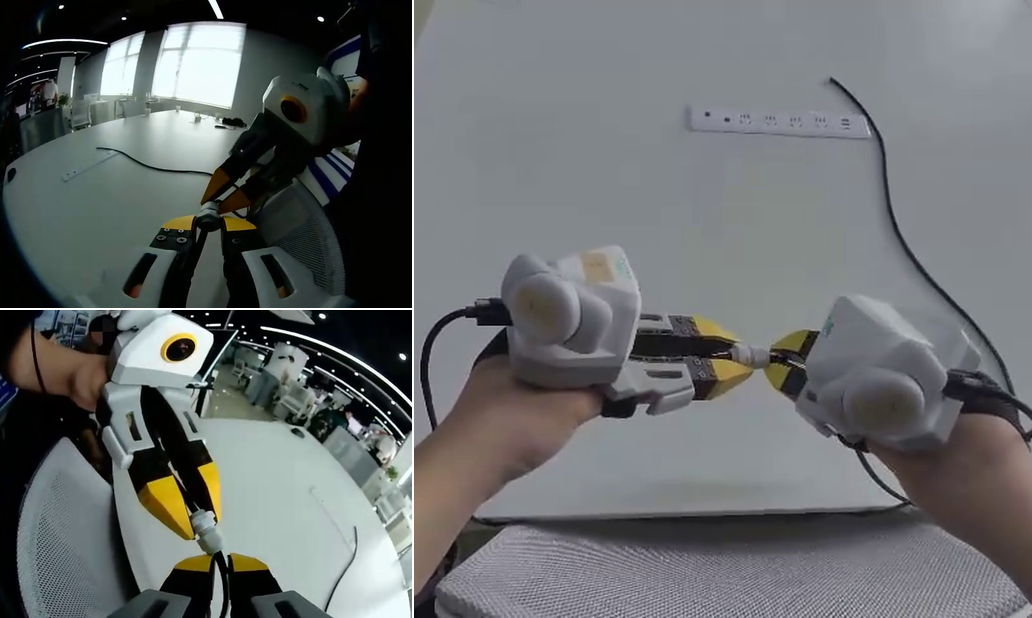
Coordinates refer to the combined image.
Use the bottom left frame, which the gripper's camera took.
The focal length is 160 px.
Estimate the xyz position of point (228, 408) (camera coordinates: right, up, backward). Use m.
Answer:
(0.410, 1.050, -2.847)

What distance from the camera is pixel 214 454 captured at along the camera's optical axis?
1.592ft

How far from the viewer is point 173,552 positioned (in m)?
0.249

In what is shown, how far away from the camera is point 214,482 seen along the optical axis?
0.128m

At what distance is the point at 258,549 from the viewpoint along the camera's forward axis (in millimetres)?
287

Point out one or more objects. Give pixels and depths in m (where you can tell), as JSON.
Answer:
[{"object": "cable", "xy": [225, 591]}, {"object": "gland", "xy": [205, 531], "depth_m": 0.104}]

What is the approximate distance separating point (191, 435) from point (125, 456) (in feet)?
0.198

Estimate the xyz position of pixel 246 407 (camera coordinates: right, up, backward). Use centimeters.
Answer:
(84.5, 121.5, -317.5)

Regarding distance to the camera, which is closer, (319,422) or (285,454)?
(285,454)

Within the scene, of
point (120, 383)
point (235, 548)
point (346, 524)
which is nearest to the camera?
point (120, 383)

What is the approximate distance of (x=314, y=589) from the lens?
215 mm

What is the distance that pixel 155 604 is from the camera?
43 mm

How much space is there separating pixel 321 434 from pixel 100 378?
8.037 ft

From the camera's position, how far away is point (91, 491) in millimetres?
248

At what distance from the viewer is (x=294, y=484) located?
1.584 ft

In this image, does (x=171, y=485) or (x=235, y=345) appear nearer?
(x=171, y=485)

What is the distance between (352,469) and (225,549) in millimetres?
1041

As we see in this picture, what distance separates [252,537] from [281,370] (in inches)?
143.49
